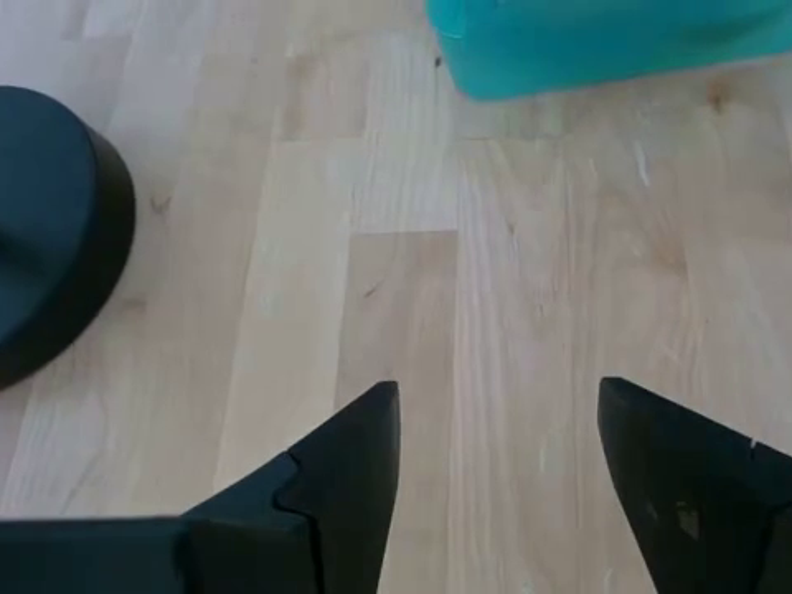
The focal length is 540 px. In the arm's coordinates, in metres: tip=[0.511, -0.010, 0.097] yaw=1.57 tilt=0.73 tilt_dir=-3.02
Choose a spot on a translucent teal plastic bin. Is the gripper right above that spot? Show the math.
Translucent teal plastic bin: pixel (525, 47)
Spot straight below the gripper: (503, 450)
Gap right in the image ≈ 0.016 m
Gap up in the image ≈ 0.158 m
Image right, in the arm's axes = (cos(yaw), sin(yaw)) = (cos(1.57), sin(1.57)) = (0.001, 1.000)
Image up, in the arm's axes = (-sin(yaw), cos(yaw)) = (-1.000, 0.001)
Move = gap right × image right + gap up × image up = 0.016 × (0.001, 1.000) + 0.158 × (-1.000, 0.001) = (-0.158, 0.016) m
Goal = tip + move = (0.511, -0.010) + (-0.158, 0.016) = (0.353, 0.006) m
Distance to move = √((-0.158)² + 0.016²) = 0.159 m
Lined up (within 0.02 m)? 0.159 ≥ 0.02, so no
